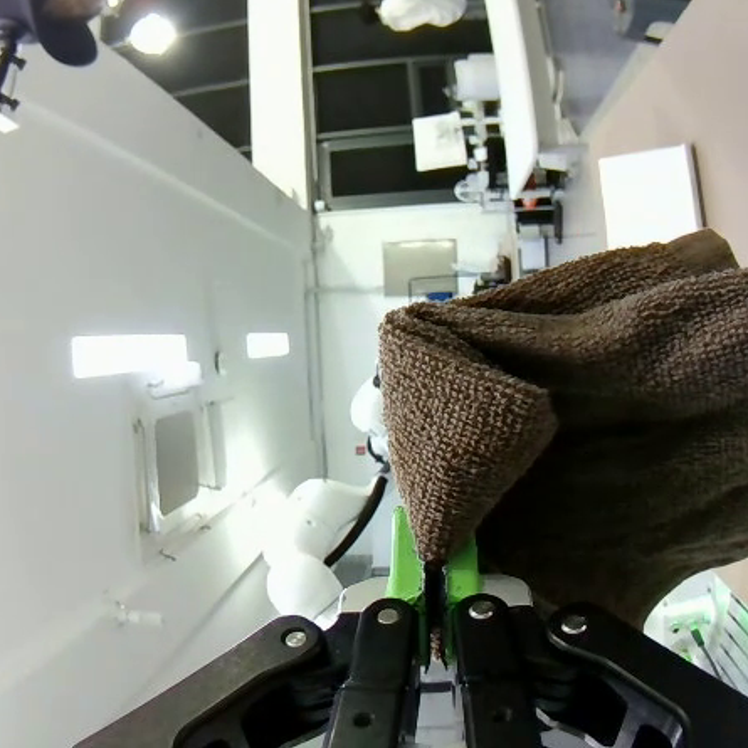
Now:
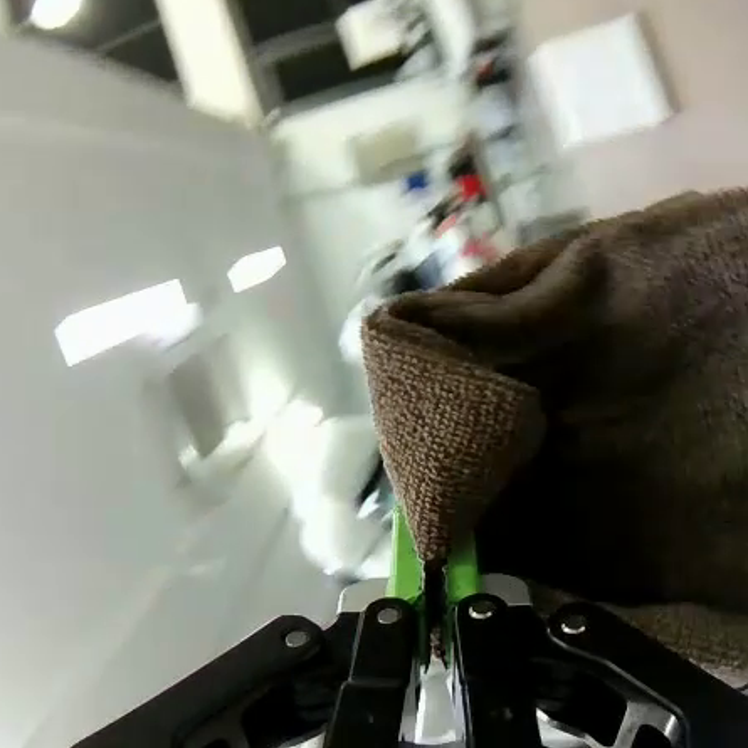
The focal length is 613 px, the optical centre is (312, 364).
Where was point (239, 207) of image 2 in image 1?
[265, 283]
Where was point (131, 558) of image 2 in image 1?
[74, 584]
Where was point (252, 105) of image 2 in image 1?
[309, 187]
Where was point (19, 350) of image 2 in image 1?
[25, 350]
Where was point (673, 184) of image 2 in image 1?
hidden
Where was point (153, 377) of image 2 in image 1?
[141, 419]
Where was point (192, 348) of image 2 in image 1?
[183, 404]
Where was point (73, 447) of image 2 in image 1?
[48, 459]
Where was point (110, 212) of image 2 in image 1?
[145, 249]
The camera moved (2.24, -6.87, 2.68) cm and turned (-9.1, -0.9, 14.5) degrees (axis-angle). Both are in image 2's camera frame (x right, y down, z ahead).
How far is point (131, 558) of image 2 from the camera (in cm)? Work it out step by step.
Match in image 1: (74, 584)
Lens distortion: too large to triangulate
Depth ~ 235.2 cm
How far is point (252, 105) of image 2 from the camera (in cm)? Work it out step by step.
Match in image 1: (309, 187)
Lens distortion: too large to triangulate
Depth ~ 562.8 cm
